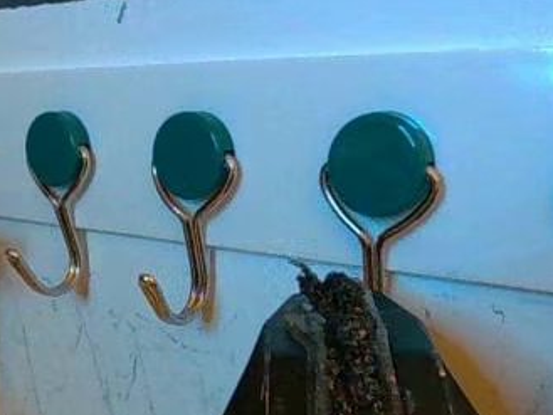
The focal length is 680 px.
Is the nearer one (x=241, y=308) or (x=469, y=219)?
(x=469, y=219)

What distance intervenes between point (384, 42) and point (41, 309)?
0.118m

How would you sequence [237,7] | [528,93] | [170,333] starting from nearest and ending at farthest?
[528,93], [237,7], [170,333]

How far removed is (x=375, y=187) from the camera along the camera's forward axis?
119 mm

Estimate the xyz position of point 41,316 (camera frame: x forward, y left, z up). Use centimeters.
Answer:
(18.3, 6.4, -2.9)

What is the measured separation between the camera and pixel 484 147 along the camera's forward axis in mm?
112

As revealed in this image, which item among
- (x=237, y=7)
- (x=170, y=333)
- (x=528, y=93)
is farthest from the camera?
(x=170, y=333)

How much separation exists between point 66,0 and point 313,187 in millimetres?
83

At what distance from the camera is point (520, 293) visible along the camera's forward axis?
113 mm

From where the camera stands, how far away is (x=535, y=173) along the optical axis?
10.8cm

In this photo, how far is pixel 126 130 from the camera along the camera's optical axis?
155mm

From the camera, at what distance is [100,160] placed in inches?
6.30

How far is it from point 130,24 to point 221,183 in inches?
1.79

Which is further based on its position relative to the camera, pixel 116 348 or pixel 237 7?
pixel 116 348

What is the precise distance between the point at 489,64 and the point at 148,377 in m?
0.107

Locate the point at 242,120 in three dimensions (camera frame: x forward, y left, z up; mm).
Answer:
(137, 6, 18)

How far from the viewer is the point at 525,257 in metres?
0.110

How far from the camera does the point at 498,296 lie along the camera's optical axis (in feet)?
0.378

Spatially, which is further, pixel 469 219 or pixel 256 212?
pixel 256 212

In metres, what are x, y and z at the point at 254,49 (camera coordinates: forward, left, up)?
(0.136, 0.004, 0.032)

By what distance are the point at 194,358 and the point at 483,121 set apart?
84 mm

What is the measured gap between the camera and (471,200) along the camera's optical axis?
11.4 cm

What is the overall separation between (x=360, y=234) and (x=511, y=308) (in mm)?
29
